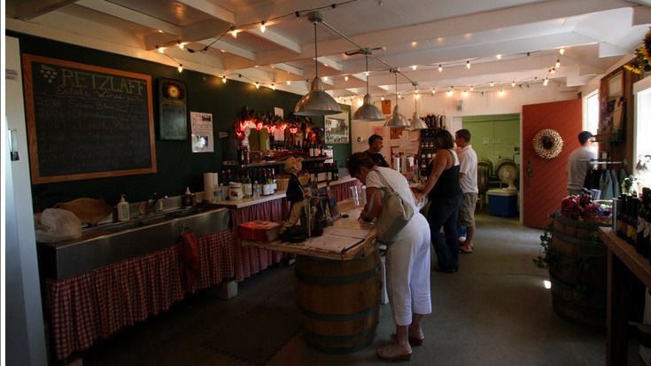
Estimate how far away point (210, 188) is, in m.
4.15
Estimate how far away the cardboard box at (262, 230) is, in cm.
244.9
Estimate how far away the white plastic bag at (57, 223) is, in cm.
250.6
